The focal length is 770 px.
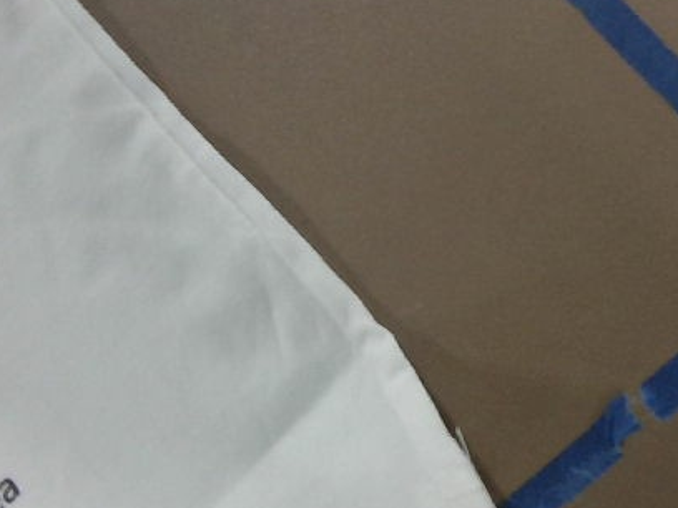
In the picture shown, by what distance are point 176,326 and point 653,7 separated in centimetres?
15.1

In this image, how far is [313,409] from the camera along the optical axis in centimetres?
20.4

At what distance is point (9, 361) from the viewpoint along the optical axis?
229mm

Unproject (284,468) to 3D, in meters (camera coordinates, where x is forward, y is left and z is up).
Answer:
(0.206, 0.014, -0.056)

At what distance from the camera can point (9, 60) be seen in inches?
9.12

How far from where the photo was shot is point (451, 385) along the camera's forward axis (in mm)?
198

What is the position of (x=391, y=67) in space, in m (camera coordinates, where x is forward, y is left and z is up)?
(0.204, -0.014, 0.050)

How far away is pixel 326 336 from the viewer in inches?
8.04

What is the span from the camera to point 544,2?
19.3cm

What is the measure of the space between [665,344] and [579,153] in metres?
0.05

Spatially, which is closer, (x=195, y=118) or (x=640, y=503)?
(x=640, y=503)

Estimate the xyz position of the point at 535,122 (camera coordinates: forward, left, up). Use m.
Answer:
(0.193, -0.051, 0.034)

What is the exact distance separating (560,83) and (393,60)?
45 mm

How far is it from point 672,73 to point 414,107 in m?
0.07

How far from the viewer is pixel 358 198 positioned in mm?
206

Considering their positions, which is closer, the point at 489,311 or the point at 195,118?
the point at 489,311

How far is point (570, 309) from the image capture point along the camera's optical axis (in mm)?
190

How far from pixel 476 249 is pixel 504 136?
3.0 centimetres

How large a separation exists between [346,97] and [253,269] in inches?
2.08

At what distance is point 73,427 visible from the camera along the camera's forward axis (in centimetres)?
22.3

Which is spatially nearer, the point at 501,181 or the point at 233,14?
the point at 501,181
